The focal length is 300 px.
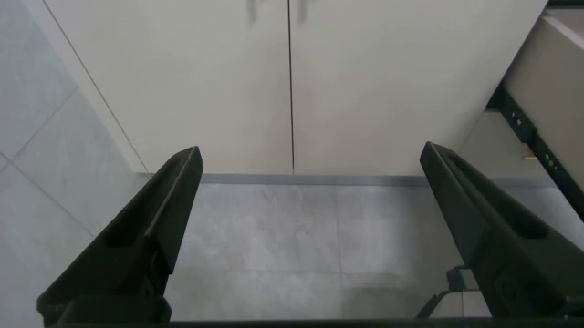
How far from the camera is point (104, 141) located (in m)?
0.700

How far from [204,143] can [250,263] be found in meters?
0.338

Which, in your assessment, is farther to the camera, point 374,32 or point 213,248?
point 213,248

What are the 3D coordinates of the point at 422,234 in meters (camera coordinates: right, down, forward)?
(0.366, 0.189, 0.826)

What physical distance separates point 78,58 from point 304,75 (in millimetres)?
444

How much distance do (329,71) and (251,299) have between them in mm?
562

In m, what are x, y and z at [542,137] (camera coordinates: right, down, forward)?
(0.431, -0.053, 0.499)

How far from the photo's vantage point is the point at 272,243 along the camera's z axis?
32.28 inches

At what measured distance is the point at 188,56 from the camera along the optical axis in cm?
56.0

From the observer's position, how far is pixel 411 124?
0.671 meters

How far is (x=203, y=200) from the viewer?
91.8 cm

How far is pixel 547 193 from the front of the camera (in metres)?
0.926

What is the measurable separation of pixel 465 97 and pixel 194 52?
556 mm

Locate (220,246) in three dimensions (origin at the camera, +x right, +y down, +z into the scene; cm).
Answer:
(-20.1, 21.9, 81.8)

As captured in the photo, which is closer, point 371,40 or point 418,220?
point 371,40

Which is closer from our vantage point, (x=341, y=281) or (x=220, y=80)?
(x=220, y=80)

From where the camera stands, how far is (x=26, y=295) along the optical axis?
504mm

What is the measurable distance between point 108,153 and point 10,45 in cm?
29.8

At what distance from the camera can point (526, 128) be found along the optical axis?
1.730ft

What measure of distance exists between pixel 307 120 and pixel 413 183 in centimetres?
46.1

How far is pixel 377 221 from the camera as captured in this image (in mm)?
853
